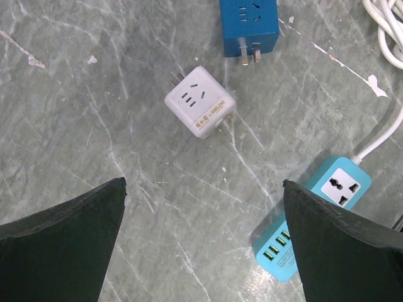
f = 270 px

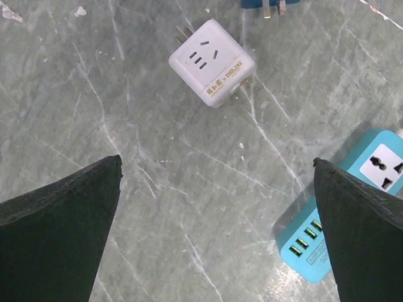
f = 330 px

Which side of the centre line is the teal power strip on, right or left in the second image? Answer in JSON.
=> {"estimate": "right"}
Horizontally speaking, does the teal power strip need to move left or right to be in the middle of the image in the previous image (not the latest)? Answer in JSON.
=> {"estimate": "left"}
